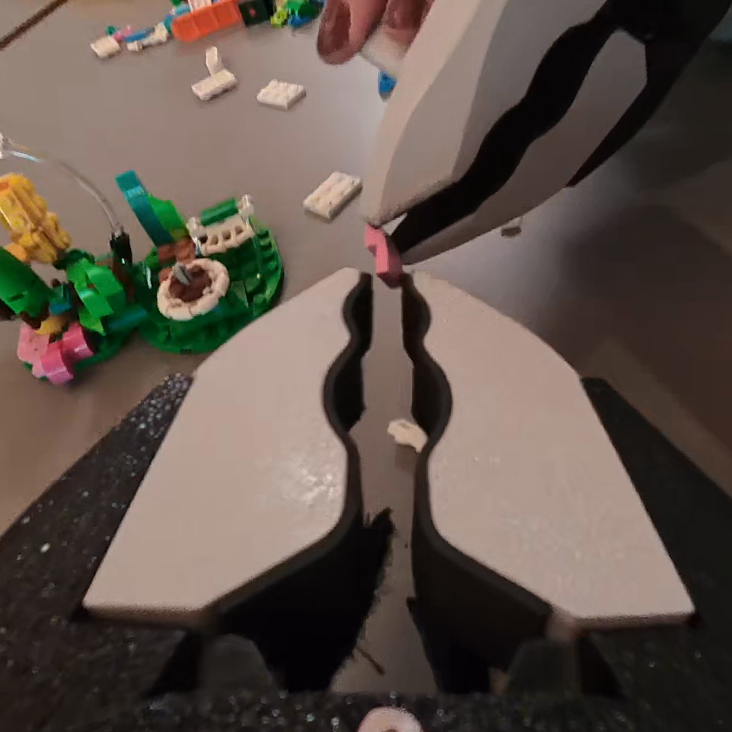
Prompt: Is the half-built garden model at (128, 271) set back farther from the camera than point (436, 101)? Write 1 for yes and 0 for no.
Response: 1

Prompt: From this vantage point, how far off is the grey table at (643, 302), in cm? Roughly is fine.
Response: 20

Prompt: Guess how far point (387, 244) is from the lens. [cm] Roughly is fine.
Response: 14

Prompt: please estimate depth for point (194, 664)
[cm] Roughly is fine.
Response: 6

